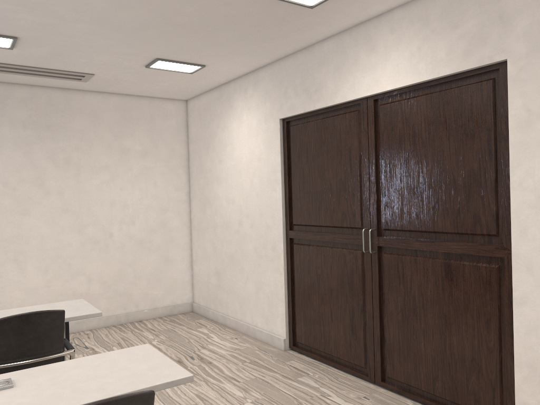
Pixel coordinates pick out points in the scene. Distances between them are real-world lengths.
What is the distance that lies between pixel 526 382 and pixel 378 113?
2.11 m

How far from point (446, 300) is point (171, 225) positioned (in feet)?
13.3

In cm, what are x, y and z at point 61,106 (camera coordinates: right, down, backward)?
(-248, -115, -557)

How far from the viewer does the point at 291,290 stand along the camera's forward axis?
471 centimetres

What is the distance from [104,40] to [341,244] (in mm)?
2683

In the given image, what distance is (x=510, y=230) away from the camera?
2847 millimetres

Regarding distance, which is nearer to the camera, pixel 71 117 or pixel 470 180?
pixel 470 180

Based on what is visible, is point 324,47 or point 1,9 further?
point 324,47

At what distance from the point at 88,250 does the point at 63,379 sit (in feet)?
12.8

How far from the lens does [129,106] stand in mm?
6036

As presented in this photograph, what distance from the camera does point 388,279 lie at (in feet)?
12.0

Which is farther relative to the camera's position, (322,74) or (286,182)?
(286,182)

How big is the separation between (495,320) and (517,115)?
1.27 meters

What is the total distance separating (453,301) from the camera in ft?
10.5

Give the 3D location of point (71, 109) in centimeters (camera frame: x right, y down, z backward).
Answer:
(-239, -112, -564)

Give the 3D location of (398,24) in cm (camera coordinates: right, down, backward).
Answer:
(95, -131, -344)

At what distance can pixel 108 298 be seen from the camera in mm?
5870

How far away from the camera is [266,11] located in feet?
11.3

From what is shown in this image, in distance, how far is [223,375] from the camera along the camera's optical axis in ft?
13.5

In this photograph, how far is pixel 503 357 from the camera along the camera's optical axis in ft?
9.62

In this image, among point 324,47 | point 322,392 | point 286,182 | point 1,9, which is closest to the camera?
point 1,9

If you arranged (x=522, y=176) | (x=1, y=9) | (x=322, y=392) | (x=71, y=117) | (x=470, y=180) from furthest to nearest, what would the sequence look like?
(x=71, y=117) > (x=322, y=392) > (x=1, y=9) > (x=470, y=180) > (x=522, y=176)

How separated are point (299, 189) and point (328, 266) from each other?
82 cm
